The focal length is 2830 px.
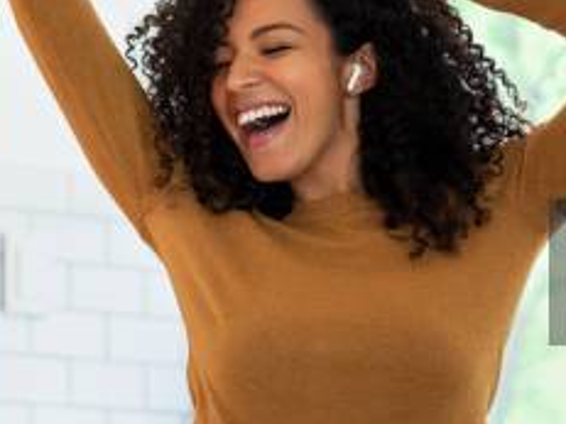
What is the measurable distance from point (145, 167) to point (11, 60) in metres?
2.54

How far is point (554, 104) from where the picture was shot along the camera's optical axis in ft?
18.1

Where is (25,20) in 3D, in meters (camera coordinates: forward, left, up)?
(2.76, 0.25, 0.19)

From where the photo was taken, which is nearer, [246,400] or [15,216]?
[246,400]

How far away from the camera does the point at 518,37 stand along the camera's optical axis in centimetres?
562

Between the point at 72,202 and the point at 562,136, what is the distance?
8.93 ft

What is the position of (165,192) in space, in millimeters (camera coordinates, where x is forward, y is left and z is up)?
(2771, 115, 19)

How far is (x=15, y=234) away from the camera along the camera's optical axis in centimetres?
528

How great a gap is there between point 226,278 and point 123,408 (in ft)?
9.36

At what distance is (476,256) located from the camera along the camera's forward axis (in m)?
2.69

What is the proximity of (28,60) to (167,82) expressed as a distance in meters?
2.49

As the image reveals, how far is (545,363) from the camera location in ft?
17.9

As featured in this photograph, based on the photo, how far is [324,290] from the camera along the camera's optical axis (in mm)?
2597

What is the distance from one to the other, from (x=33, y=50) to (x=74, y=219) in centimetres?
265

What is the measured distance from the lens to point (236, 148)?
2.74 metres

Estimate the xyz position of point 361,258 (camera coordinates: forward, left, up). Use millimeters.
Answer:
(2651, -73, -44)

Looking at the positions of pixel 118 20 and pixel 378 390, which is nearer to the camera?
pixel 378 390

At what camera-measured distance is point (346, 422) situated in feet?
8.31

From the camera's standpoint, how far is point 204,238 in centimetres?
268

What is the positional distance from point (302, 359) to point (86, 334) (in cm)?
289
